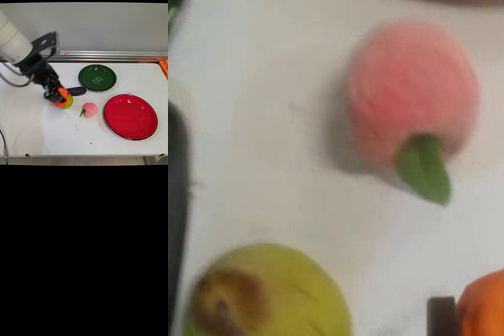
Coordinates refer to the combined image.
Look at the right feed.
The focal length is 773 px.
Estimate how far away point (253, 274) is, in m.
0.330
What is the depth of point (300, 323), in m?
0.323
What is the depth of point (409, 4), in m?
0.420
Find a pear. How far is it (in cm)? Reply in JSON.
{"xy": [268, 328], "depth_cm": 32.0}
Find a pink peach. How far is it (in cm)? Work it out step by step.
Pixel: (412, 96)
Opposite edges: (346, 102), (478, 80)
Apparent size = √((478 - 346)² + (102 - 80)²) = 134 px
True size ≈ 6.5 cm
Distance from the camera = focal length × true size / apparent size = 773 × 6.5 / 134 = 37.5 cm
